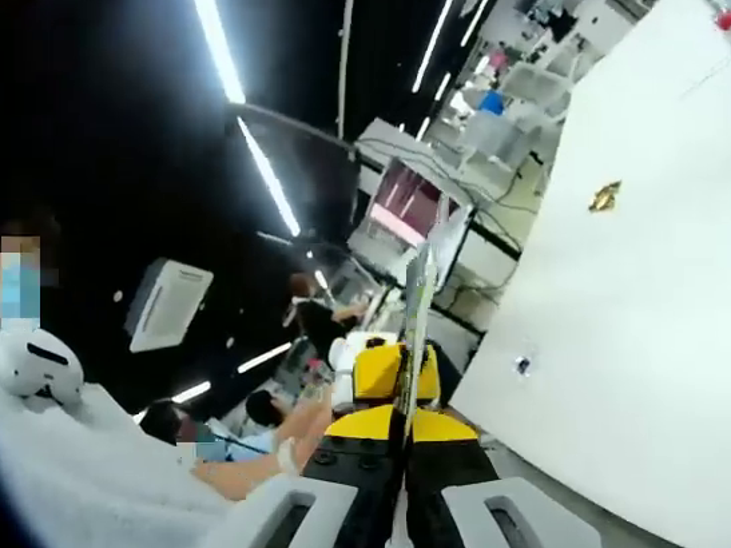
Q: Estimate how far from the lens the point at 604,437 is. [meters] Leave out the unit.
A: 0.153
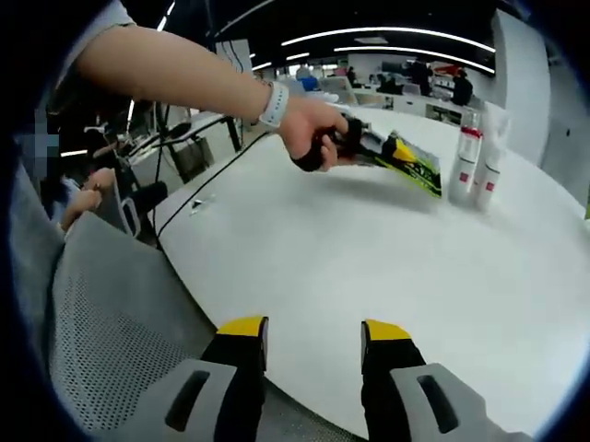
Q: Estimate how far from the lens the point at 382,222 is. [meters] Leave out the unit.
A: 0.252
